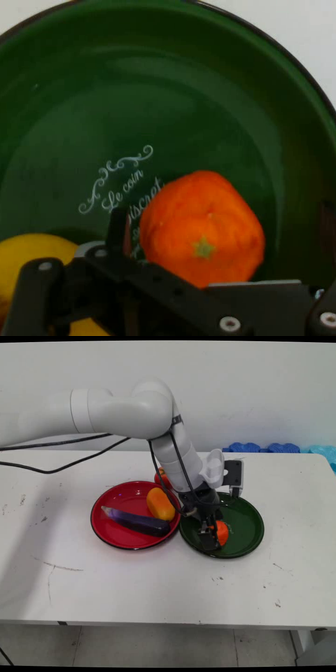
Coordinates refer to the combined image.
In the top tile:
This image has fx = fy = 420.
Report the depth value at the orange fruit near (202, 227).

I'd estimate 18.3 centimetres.

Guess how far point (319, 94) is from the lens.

That's 20.6 centimetres.

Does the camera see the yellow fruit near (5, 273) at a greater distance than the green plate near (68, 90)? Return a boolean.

false

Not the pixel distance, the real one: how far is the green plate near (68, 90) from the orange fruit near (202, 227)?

Estimated: 11.4 centimetres.

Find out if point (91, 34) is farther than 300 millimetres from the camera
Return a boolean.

false

